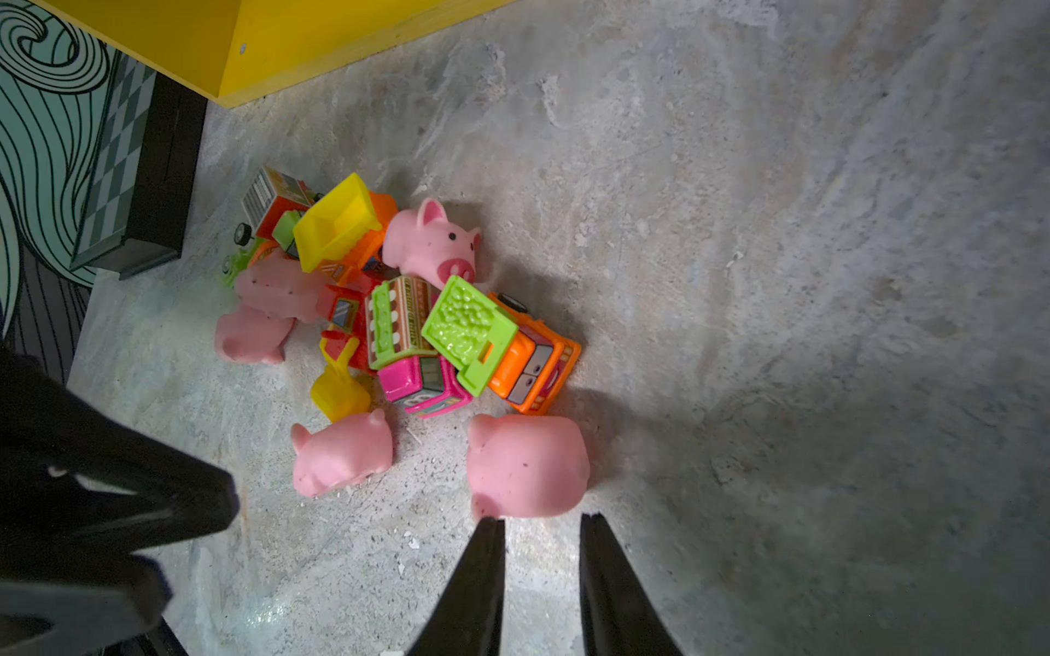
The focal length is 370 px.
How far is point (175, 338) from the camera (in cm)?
30.6
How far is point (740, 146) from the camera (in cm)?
11.6
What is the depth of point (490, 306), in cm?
11.9
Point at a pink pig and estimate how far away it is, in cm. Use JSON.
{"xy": [428, 247], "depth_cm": 14.0}
